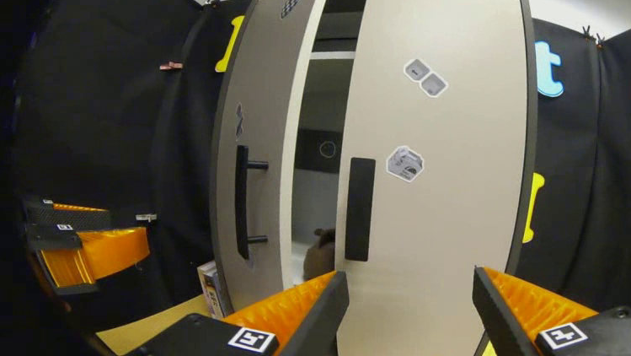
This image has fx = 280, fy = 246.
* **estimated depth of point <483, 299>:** 4.1 inches
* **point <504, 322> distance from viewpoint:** 2.8 inches
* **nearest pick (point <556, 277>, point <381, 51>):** Point <381, 51>
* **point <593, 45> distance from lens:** 23.3 inches
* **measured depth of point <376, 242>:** 14.3 inches
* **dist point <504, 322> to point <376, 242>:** 11.6 inches
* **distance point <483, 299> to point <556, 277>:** 47.5 inches
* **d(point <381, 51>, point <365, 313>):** 18.1 inches
